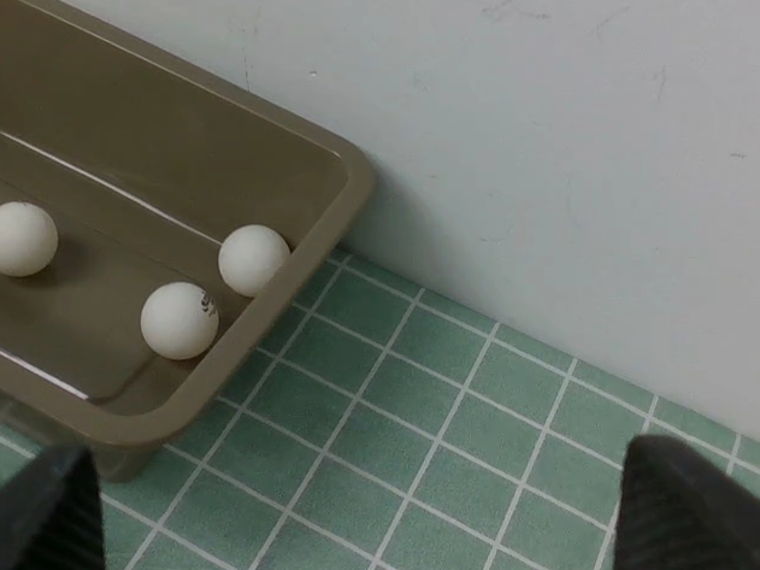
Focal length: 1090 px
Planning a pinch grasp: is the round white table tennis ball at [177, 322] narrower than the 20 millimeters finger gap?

no

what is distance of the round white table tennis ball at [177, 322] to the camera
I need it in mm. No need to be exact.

550 millimeters

